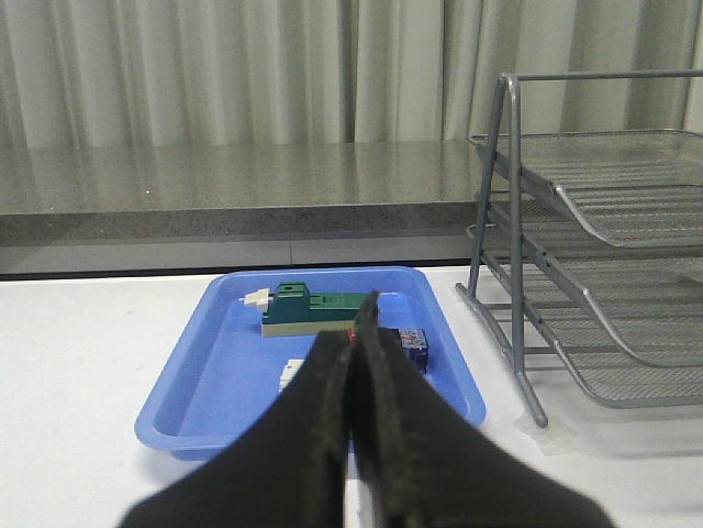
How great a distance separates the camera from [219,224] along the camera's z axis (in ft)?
2.28

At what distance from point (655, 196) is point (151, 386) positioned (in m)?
0.47

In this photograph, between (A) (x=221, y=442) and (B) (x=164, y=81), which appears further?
(B) (x=164, y=81)

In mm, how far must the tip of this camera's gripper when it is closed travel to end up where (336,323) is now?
435

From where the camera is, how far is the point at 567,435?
16.41 inches

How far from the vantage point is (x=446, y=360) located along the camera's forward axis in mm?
468

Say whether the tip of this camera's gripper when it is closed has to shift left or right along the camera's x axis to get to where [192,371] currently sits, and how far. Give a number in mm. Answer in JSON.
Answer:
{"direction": "left", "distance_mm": 139}

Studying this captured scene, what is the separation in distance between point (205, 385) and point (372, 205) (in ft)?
1.06

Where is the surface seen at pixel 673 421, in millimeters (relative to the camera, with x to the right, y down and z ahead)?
(252, 141, 428)

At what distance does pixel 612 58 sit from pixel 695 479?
41.19 inches

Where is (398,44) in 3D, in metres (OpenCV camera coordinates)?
(0.096, -0.409, 1.129)

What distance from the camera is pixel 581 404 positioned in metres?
0.45

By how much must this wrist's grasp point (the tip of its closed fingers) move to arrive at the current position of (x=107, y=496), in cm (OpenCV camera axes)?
(-16.2, 13.5, 24.6)

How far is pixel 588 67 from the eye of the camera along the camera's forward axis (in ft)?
3.98

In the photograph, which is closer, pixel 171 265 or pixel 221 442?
pixel 221 442

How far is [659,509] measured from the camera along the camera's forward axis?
34.9 centimetres

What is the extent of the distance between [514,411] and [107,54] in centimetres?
106.1

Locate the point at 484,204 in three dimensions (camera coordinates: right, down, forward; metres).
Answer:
(0.134, -0.038, 0.547)

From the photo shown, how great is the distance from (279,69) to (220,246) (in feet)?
1.76

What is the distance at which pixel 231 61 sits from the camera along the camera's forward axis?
1.12 meters

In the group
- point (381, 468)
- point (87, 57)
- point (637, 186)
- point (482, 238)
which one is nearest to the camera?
point (381, 468)

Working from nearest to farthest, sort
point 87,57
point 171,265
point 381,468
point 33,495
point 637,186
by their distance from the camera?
point 381,468
point 33,495
point 637,186
point 171,265
point 87,57

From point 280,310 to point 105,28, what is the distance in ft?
2.84

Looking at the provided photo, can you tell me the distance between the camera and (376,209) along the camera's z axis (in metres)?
0.70

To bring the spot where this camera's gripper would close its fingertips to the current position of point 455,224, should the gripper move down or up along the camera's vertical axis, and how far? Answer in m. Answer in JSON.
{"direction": "up", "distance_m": 0.055}

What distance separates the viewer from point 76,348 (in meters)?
0.54
